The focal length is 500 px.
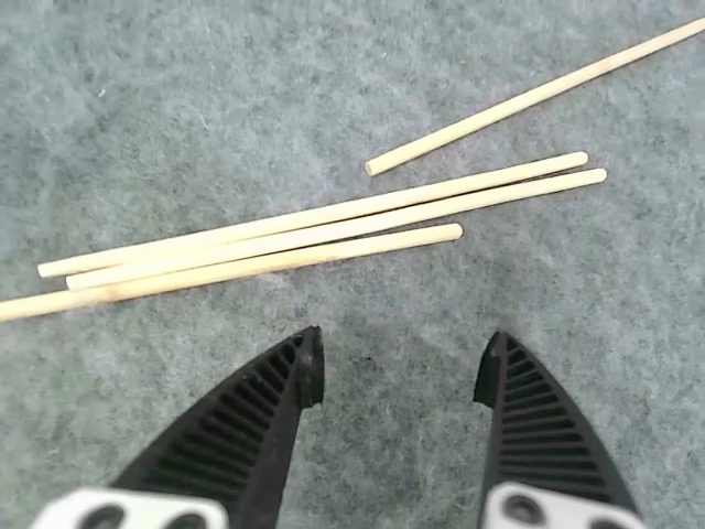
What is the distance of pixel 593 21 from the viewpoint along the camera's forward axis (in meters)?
0.22

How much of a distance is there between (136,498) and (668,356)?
19.3 cm

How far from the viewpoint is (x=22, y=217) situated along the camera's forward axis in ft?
0.49

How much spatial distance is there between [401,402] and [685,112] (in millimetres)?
180

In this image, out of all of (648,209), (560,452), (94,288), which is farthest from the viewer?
(648,209)

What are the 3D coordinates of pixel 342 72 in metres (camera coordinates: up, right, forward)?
(0.068, -0.002, 0.181)

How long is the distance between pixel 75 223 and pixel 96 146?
2.6 centimetres

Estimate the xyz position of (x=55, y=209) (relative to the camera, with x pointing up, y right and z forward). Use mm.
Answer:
(16, -89, 153)

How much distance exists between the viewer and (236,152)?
0.545ft

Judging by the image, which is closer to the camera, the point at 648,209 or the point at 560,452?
the point at 560,452

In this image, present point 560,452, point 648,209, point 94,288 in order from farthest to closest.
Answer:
point 648,209 → point 94,288 → point 560,452

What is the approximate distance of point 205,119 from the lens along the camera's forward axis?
16.6cm

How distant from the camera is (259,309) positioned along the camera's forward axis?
0.16 metres

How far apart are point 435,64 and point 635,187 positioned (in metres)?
0.10

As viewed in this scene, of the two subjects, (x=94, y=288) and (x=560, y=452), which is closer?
(x=560, y=452)

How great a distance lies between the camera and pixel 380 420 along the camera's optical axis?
0.524 ft

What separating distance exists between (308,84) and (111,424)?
0.414 ft

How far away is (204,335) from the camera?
0.15 metres

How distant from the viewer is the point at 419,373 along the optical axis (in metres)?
0.17

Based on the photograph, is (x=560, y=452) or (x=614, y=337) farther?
(x=614, y=337)

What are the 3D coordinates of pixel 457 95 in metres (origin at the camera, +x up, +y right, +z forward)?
(0.063, 0.042, 0.191)

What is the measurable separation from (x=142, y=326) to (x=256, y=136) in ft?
0.23

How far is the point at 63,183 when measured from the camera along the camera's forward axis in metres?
0.15
